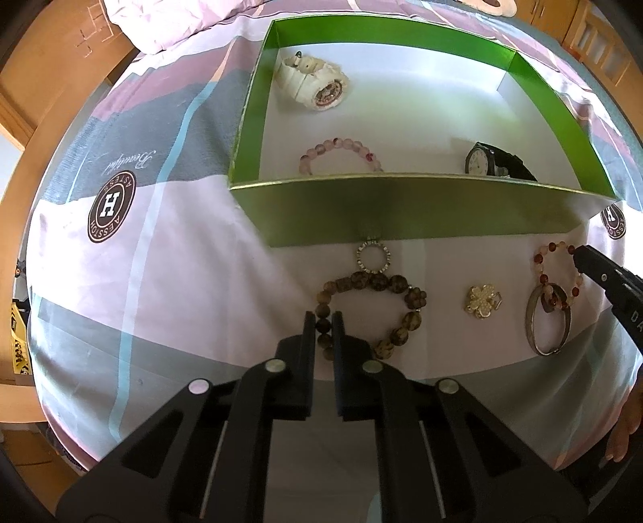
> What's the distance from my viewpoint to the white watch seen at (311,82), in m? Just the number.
0.157
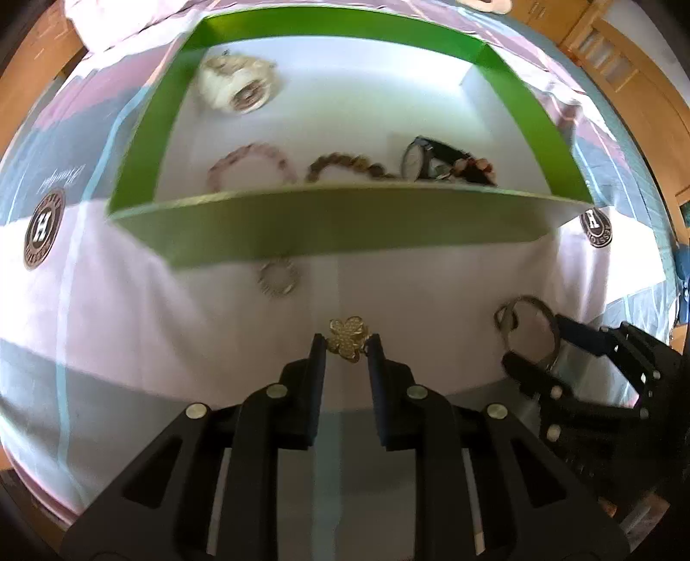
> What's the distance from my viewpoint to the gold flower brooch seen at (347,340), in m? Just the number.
0.125
